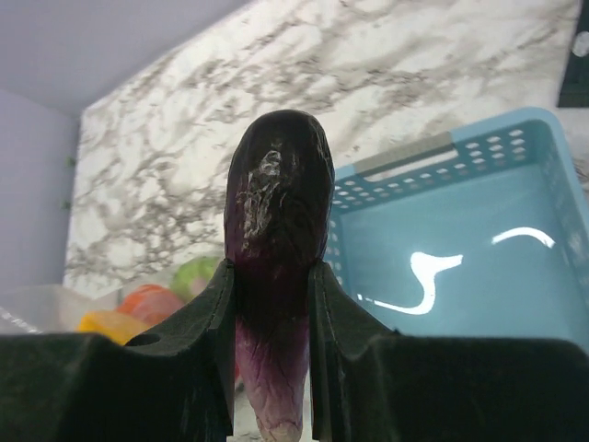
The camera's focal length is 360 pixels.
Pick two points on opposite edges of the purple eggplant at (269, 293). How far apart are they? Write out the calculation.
Real span ≈ 13.3 cm
Opposite edges: (257, 423), (288, 110)
Apparent span = sqrt((288 - 257)^2 + (423 - 110)^2) = 315 px
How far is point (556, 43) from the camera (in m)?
0.317
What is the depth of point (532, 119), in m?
0.242
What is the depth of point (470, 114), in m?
0.346
